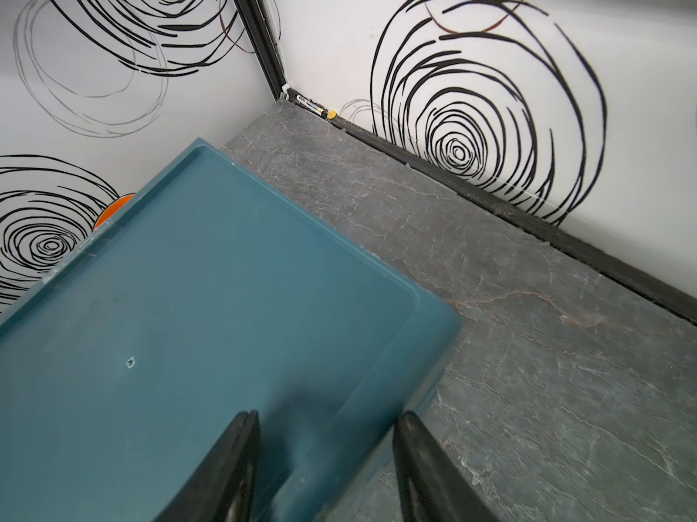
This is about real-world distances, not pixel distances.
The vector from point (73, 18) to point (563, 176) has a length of 68 cm.
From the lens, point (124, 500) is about 9 cm away.
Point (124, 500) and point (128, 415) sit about 3 cm from each other.
